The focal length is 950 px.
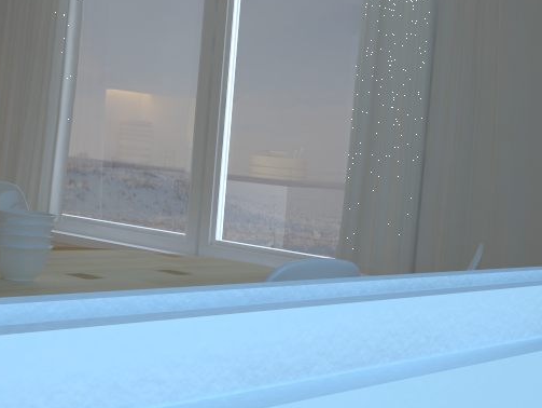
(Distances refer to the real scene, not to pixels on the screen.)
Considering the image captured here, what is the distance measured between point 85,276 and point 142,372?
6.94ft

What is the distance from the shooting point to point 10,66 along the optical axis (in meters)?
5.78

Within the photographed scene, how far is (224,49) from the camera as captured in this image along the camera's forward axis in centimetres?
486

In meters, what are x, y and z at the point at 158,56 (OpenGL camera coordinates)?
(-0.61, 0.81, -5.19)

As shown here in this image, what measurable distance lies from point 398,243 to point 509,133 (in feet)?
2.04

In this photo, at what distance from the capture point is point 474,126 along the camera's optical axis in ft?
12.7

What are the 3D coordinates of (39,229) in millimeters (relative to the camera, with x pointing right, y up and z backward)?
(-533, -61, -2181)

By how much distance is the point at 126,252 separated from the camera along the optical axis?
305 centimetres

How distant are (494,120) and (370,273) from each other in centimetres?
81

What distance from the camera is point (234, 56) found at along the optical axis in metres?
4.85

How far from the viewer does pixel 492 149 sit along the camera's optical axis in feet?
12.6

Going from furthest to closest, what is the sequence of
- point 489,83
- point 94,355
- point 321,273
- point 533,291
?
1. point 489,83
2. point 321,273
3. point 533,291
4. point 94,355

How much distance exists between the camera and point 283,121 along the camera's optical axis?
15.3ft

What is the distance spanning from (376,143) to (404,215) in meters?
0.33

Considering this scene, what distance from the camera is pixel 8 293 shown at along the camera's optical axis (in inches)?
79.2

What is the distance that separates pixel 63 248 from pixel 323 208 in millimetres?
1782

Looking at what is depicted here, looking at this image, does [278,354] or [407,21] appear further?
[407,21]

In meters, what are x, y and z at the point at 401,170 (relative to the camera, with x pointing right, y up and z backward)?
(0.53, 0.14, -4.00)

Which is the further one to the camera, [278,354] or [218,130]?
[218,130]

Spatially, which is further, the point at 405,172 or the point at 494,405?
the point at 405,172

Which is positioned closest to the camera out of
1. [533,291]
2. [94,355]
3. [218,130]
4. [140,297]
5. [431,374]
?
[94,355]

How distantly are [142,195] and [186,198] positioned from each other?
33 cm

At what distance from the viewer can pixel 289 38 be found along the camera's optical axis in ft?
15.2
